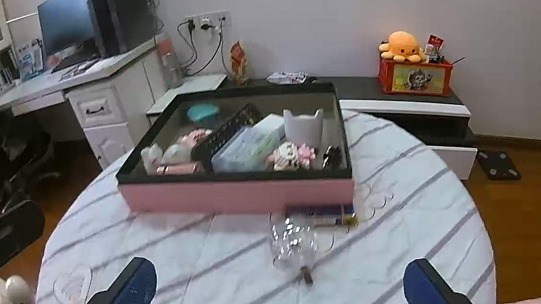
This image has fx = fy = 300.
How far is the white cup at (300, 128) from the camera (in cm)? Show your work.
Actual size: about 5.2 cm
Edge pixels: (284, 128), (322, 128)
Size in pixels = 322 - 284 = 38 px
Depth = focal length * actual size / size in pixels = 300 * 5.2 / 38 = 41.1 cm
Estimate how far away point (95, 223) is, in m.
0.343
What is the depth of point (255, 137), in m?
0.399
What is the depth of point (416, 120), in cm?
115.3
